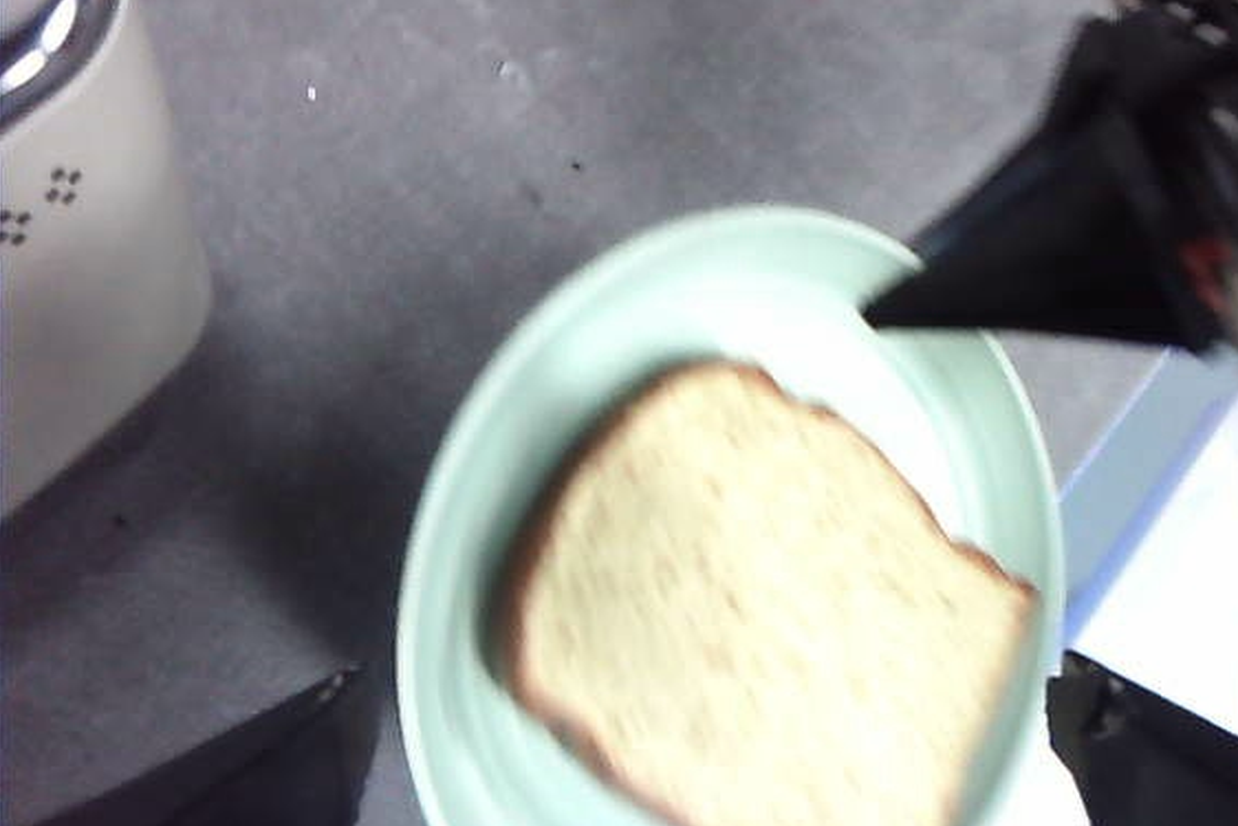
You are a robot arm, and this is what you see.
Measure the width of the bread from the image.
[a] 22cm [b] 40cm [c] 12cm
c

